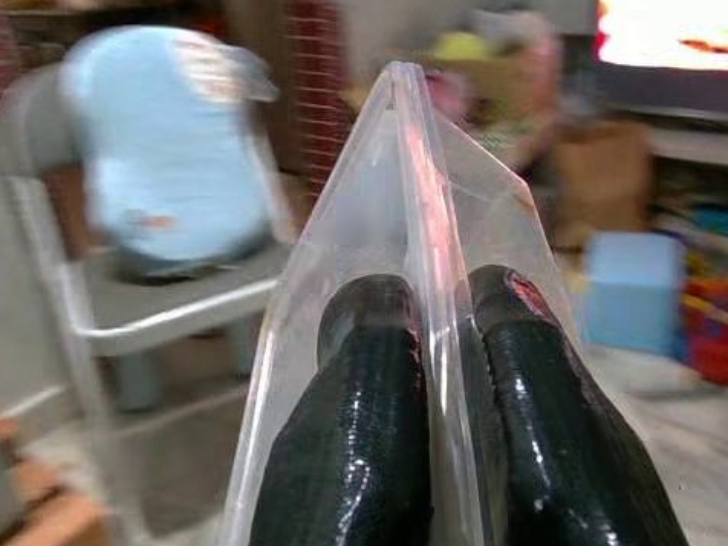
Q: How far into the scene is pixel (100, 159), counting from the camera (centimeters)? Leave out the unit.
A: 102.8
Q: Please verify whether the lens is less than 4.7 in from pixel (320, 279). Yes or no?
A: no
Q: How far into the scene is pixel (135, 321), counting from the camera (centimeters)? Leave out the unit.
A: 92.6
